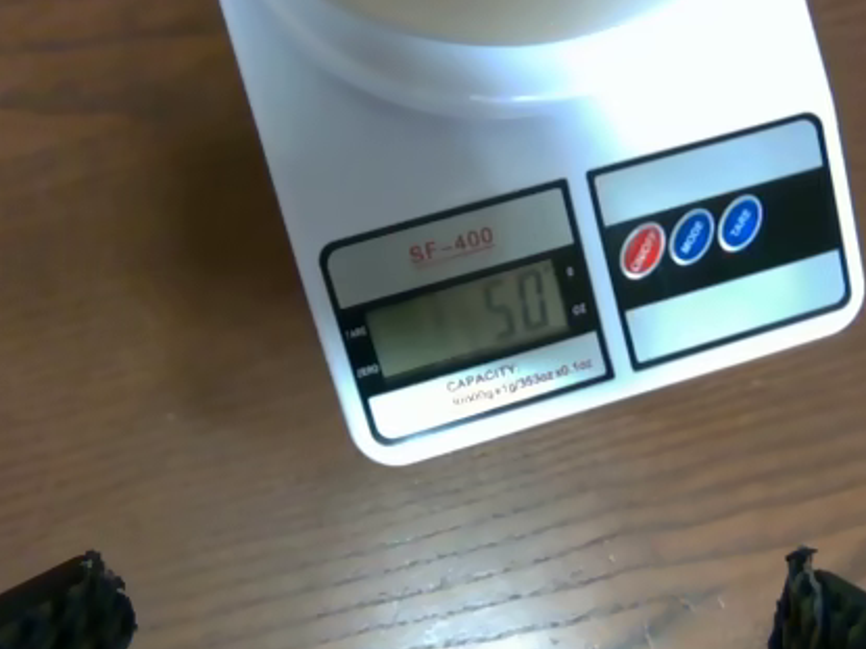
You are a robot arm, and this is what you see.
Measured at the fingertips, my distance to the scale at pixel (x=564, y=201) is 0.12 m.
